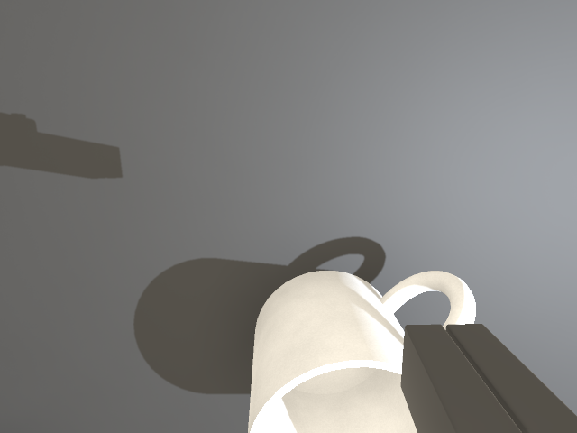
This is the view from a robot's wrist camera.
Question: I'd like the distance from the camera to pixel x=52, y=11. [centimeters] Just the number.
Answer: 18.4

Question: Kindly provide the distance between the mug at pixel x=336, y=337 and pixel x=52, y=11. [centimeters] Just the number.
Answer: 19.8

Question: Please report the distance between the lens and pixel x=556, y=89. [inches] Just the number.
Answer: 8.0

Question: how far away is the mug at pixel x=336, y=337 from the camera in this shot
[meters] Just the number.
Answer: 0.157

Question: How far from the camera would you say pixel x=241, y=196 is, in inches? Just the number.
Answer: 8.3

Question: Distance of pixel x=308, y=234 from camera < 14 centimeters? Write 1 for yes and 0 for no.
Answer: 0

